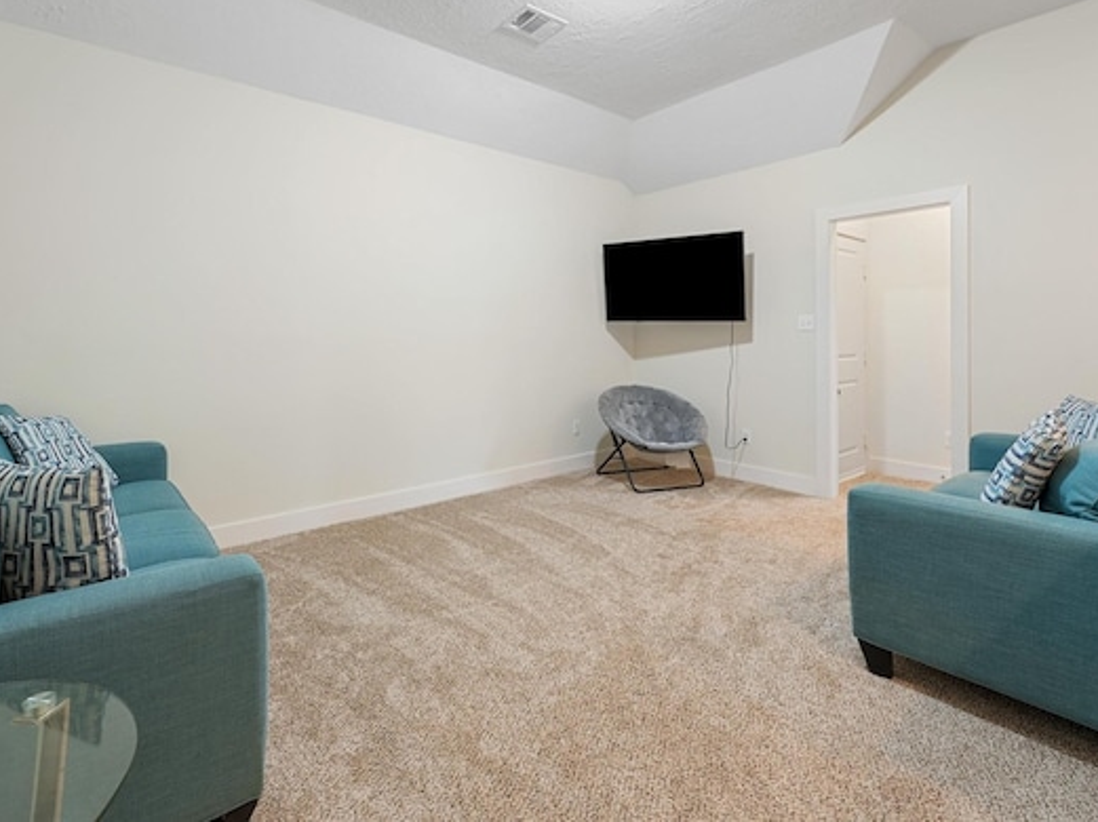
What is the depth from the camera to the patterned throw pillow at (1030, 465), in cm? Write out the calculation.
Edges: (1056, 411), (1004, 506)
True span across the view ≈ 32.7 cm
Apparent span = √((1056 - 1004)² + (506 - 411)²) = 108 px
Focal length ≈ 570 px
Distance = focal length × true span / apparent span = 570 × 32.7 / 108 = 172.6 cm
